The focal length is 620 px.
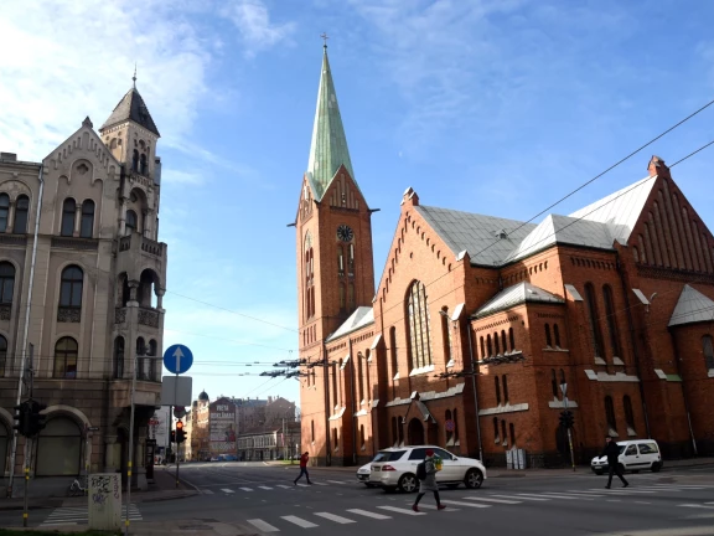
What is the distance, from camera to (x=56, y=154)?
31.7 m

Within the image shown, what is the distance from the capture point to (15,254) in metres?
30.2

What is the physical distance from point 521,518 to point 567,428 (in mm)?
21826

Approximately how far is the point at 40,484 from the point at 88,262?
10.4 m

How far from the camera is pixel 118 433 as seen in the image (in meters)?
29.9

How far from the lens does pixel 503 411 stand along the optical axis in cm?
3517

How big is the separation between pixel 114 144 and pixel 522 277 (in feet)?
84.7

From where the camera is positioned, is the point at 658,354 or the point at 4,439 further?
the point at 658,354

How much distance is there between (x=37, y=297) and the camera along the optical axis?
29642mm

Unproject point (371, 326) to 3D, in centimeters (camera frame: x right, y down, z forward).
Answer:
(118, 485, 5122)

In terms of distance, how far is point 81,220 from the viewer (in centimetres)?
3158

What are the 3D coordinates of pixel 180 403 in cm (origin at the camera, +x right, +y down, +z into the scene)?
(-419, 322, 1476)

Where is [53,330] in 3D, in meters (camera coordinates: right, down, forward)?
(-14.38, 2.97, 29.55)

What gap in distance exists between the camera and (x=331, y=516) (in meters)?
15.2

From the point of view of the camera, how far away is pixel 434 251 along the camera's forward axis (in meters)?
43.7

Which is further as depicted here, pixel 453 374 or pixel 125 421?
pixel 453 374

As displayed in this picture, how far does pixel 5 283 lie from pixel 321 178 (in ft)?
126

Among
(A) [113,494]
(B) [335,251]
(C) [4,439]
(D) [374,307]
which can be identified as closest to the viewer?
(A) [113,494]

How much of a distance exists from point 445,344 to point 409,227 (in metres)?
10.3

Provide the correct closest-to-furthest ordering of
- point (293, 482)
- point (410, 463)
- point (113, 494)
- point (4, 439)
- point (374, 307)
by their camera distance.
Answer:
point (113, 494), point (410, 463), point (4, 439), point (293, 482), point (374, 307)

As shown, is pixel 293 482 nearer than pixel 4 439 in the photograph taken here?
No

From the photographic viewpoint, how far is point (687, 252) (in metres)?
42.7

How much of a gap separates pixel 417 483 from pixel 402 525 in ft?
31.5
